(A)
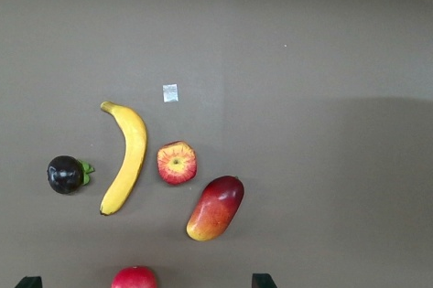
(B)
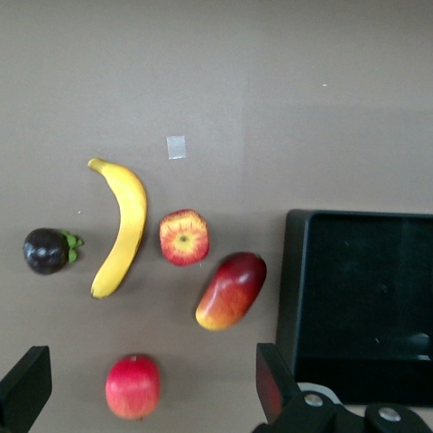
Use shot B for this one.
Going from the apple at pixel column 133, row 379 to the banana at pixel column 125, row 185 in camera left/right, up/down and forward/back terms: 1 centimetre to the left, 26 centimetres up and 1 centimetre back.
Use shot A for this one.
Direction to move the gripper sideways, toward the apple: right.
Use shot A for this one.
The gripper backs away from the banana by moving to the right.
